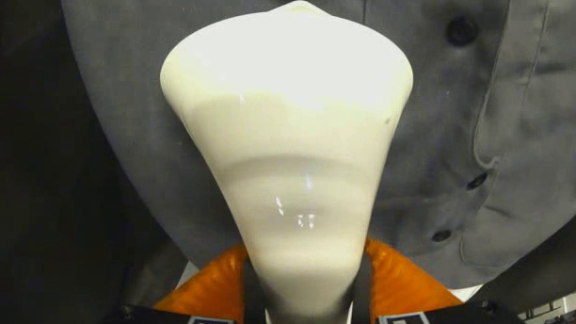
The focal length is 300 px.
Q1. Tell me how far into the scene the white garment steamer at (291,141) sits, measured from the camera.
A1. 0.102 m

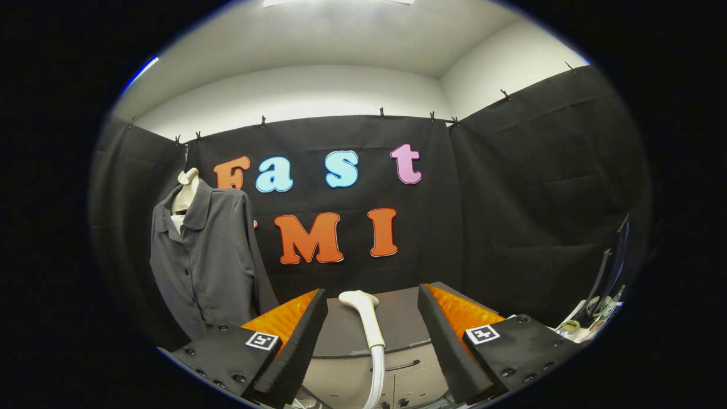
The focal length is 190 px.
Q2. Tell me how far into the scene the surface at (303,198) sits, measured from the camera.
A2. 1.095 m

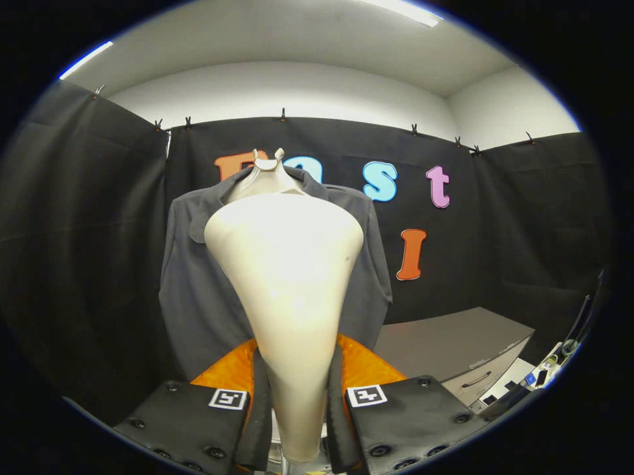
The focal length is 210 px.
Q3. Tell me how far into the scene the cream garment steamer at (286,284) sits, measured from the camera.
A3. 0.101 m

